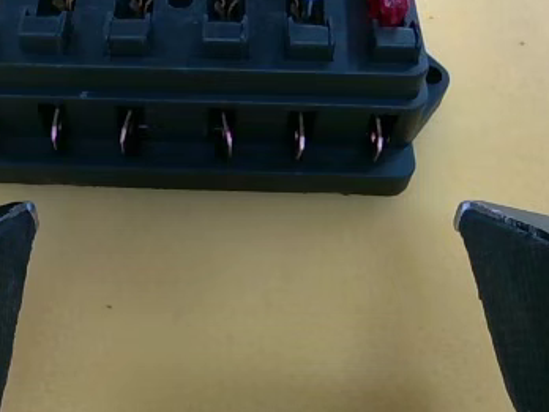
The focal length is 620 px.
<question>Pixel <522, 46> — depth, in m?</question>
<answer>Around 0.156 m.</answer>
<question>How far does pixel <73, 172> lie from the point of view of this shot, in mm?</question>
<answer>Around 123 mm.</answer>
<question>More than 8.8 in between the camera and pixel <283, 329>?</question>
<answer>No.</answer>
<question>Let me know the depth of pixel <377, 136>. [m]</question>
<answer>Around 0.124 m.</answer>
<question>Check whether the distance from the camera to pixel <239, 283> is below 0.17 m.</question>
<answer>Yes.</answer>
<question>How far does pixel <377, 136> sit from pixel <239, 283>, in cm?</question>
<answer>Around 3.9 cm.</answer>
